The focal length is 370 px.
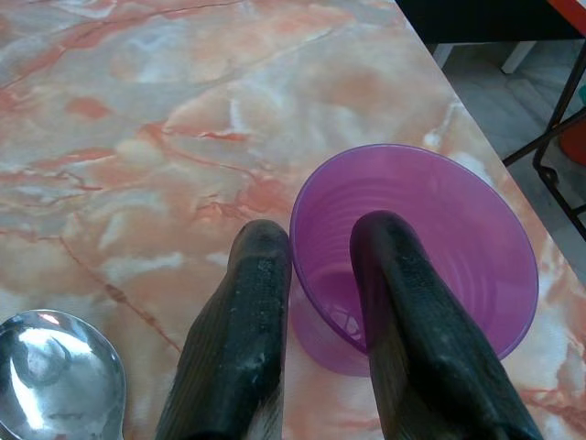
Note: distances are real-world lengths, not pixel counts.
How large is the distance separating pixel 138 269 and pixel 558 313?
21.9 cm

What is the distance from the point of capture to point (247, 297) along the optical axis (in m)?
0.07

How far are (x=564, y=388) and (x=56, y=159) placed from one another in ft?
0.96

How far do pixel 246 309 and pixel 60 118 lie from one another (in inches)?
9.04

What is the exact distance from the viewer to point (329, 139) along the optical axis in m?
0.24

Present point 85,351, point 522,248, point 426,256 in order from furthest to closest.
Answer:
point 85,351, point 522,248, point 426,256

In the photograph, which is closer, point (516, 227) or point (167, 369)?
point (516, 227)

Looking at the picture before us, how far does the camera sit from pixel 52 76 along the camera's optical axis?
0.816 ft

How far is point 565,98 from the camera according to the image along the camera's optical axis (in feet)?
2.80

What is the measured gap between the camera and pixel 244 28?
302 mm

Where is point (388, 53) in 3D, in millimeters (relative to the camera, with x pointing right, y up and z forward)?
(77, 135, 307)

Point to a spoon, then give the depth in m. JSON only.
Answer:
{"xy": [54, 366], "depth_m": 0.138}

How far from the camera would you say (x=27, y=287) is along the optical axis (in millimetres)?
172

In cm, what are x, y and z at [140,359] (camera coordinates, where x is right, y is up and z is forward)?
(-6.8, -6.2, 16.1)

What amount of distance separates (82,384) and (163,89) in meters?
0.19

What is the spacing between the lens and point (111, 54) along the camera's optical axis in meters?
0.27

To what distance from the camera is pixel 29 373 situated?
0.14 metres
